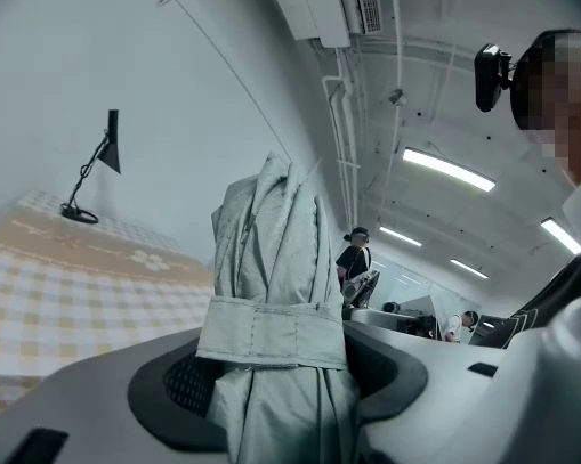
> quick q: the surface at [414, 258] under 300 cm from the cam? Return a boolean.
false
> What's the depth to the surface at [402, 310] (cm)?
approximately 22.5 cm
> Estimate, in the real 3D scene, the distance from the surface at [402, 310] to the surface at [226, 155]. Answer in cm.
approximately 159.3 cm
